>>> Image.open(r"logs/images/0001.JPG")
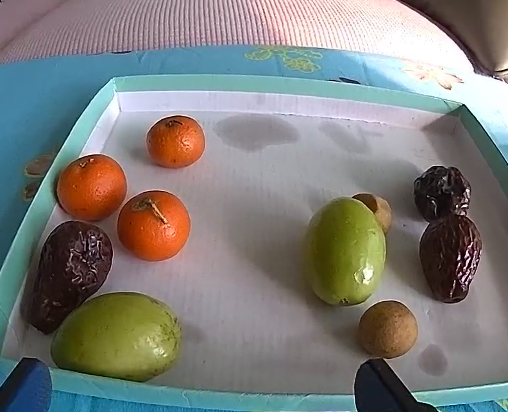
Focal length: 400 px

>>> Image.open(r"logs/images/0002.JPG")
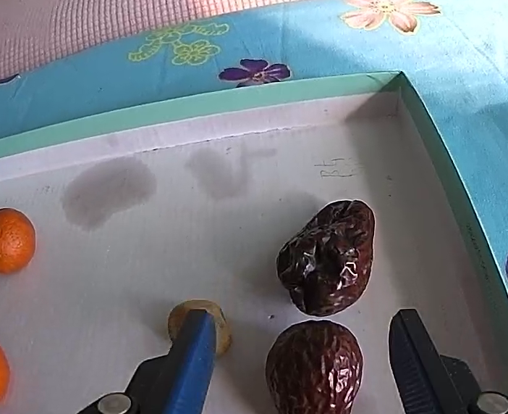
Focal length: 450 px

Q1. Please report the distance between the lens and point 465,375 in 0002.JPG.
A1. Point 465,375 in 0002.JPG sits about 8.2 centimeters away.

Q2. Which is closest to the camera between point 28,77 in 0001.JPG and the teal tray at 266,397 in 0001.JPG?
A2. the teal tray at 266,397 in 0001.JPG

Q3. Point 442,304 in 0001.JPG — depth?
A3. Close to 18.8 centimeters.

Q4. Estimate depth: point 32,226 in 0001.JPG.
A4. 17.9 centimeters.

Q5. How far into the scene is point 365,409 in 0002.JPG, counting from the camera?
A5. The camera is 15.6 centimeters from point 365,409 in 0002.JPG.

